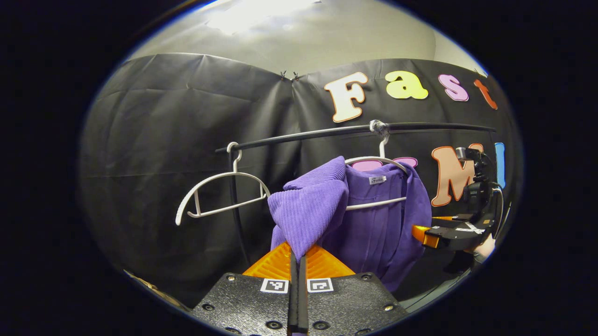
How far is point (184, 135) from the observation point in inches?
16.43

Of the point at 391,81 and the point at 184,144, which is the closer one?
the point at 184,144

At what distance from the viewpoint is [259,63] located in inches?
31.87

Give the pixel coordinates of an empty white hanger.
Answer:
[224,186]

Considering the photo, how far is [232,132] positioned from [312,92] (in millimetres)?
639

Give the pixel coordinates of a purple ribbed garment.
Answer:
[369,224]

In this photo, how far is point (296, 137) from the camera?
0.322 m

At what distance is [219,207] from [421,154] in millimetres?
850

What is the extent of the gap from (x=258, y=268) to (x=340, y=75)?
1068mm

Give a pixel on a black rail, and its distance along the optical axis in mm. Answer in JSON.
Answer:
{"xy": [327, 132], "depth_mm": 302}

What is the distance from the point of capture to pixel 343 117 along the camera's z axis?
73.6 centimetres

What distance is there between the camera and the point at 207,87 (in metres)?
0.489

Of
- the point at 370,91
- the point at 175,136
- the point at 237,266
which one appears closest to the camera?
the point at 175,136

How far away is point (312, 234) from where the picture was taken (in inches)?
4.49

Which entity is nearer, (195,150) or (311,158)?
(195,150)

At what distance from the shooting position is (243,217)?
543 mm

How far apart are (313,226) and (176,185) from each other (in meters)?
0.503

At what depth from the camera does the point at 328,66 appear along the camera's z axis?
866 mm

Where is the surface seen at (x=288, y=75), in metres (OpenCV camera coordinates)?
(-0.076, -0.901, 1.023)

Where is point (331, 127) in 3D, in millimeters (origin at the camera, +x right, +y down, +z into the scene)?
(187, -266, 779)
